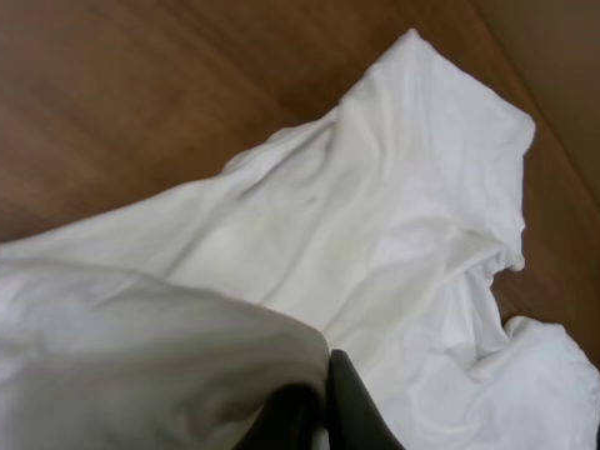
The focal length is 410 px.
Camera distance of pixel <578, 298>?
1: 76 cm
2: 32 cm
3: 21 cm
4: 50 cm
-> 4
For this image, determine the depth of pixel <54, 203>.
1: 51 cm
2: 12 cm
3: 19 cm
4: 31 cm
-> 3
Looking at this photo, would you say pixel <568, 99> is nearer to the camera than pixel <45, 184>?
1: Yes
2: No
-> 2
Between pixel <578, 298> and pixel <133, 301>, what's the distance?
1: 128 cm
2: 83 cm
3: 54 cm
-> 3
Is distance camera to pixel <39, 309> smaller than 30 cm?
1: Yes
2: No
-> 1
